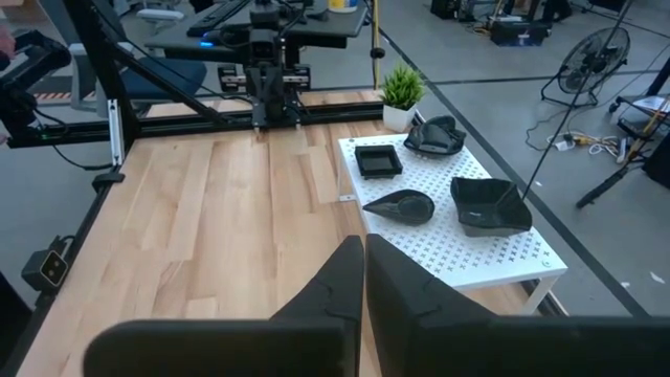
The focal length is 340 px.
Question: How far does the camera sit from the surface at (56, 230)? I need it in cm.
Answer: 61.6 centimetres or so.

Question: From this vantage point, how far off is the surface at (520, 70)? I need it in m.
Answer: Maybe 3.478 metres.

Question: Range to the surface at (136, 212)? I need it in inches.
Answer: Maybe 25.6 inches.

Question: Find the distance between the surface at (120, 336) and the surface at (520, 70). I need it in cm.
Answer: Around 416.2 centimetres, point to point.

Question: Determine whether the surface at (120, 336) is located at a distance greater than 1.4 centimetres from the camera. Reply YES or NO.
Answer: YES

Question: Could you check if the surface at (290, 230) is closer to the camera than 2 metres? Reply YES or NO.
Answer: YES

